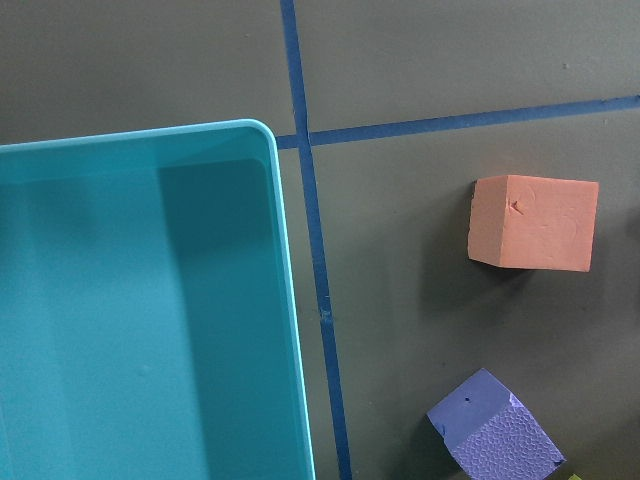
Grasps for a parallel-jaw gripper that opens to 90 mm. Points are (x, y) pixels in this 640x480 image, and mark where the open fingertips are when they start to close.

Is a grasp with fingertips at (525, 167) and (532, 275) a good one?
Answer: Yes

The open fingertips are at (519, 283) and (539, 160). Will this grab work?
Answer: Yes

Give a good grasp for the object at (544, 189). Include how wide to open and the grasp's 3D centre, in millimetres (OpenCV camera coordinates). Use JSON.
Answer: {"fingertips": [[501, 279], [553, 165]], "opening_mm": 89, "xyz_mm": [148, -14, 334]}

